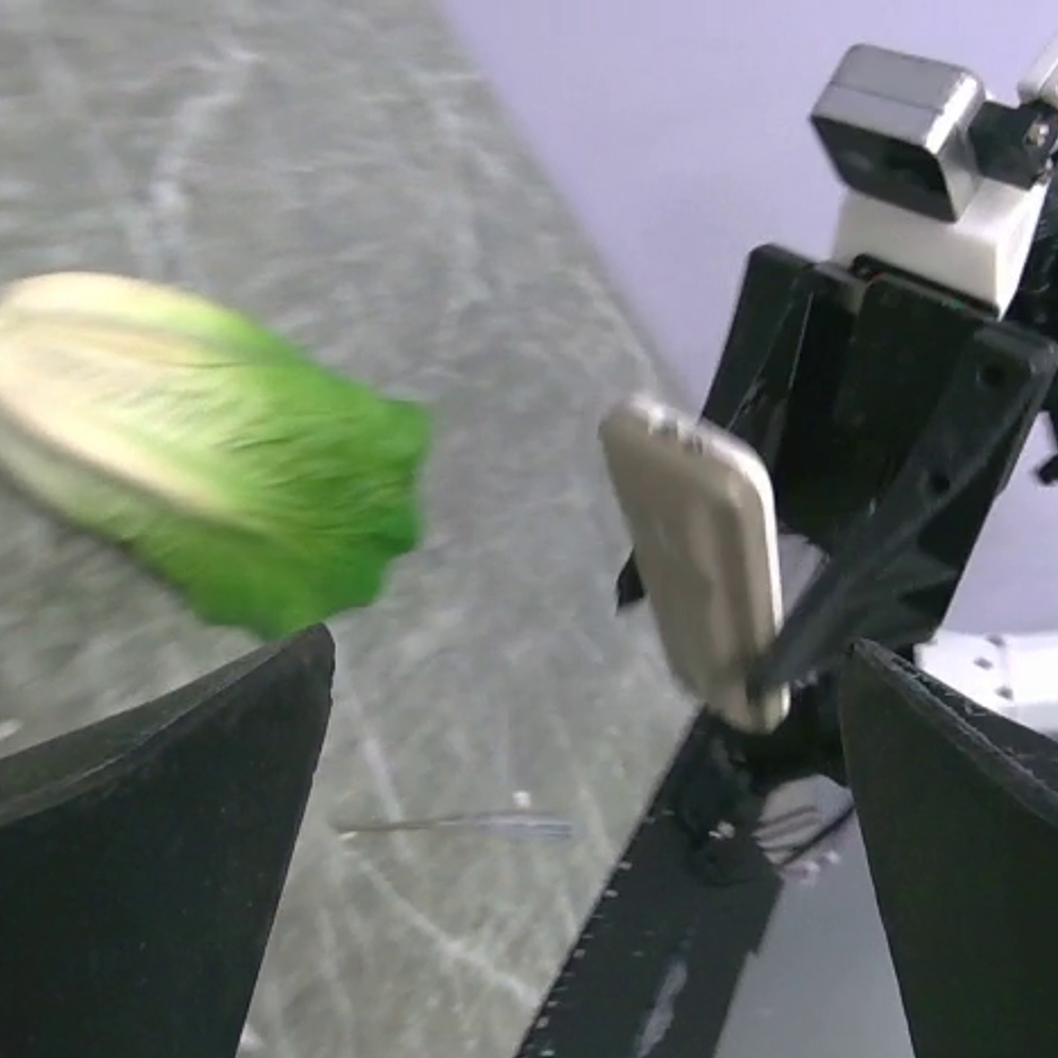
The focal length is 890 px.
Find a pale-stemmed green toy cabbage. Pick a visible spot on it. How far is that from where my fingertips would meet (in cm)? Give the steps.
Where the fingertips would meet: pixel (582, 655), depth: about 14.9 cm
Pale-stemmed green toy cabbage: pixel (155, 417), depth: about 31.2 cm
Ahead = object depth - fingertip depth = 31.2 - 14.9 = 16.3 cm
Right of the fingertips: about -15.8 cm
Down from the fingertips: about -6.4 cm
Total distance = sqrt(ahead^2 + right^2 + down^2) = sqrt(16.3^2 + (-15.8)^2 + (-6.4)^2) = 23.6 cm
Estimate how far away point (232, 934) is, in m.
0.112
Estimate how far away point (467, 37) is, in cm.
74.3
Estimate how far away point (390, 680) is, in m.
0.441
